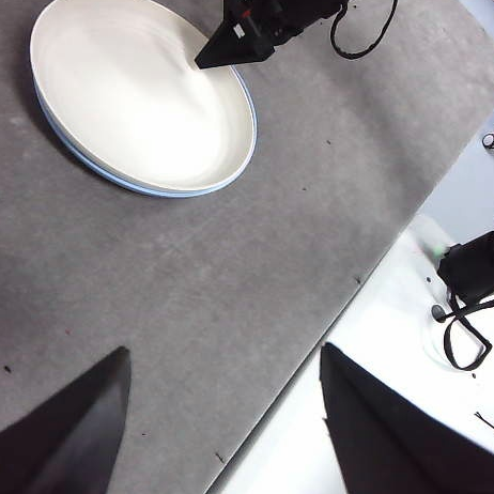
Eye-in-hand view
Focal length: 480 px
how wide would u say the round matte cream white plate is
0.205 m.
